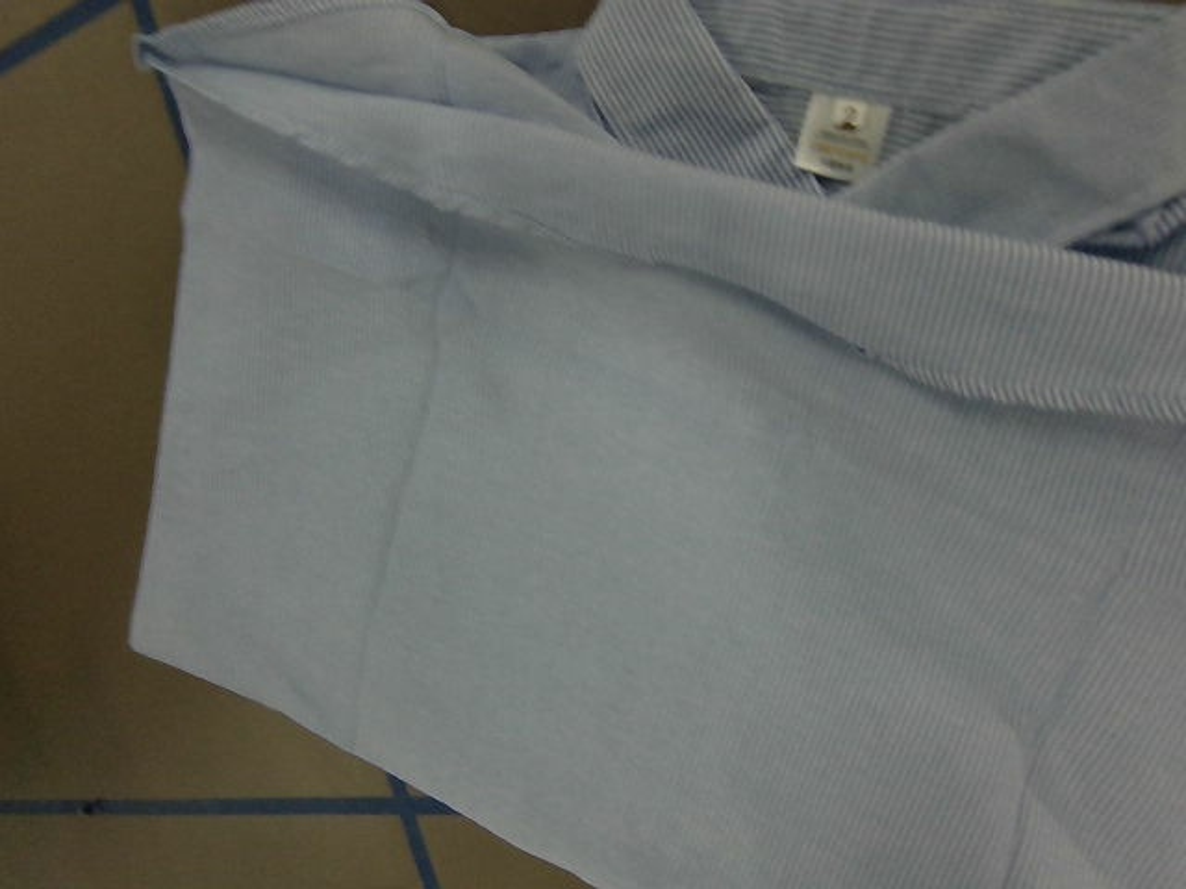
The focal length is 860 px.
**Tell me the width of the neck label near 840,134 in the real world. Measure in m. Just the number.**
0.023

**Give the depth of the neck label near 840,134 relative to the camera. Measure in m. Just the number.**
0.246

